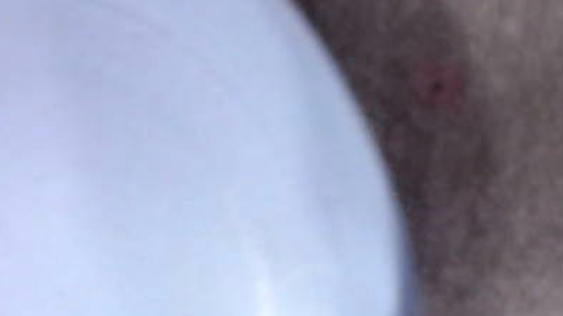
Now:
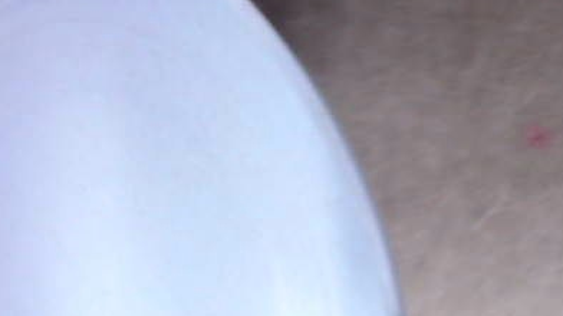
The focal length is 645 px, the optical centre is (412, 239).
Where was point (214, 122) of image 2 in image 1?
out of view
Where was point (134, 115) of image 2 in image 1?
out of view
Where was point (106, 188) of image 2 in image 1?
out of view
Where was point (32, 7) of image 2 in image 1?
out of view
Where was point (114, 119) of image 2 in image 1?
out of view
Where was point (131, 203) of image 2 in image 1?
out of view
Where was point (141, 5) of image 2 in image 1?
out of view
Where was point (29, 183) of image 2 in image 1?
out of view
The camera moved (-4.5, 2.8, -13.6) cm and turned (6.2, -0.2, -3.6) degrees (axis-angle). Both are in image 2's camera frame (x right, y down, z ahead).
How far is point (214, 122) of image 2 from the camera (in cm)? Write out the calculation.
Match in image 1: out of view, so can't triangulate
Estimated depth ~ 16.7 cm
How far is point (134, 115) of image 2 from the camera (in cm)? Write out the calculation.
Match in image 1: out of view, so can't triangulate
Estimated depth ~ 17.4 cm
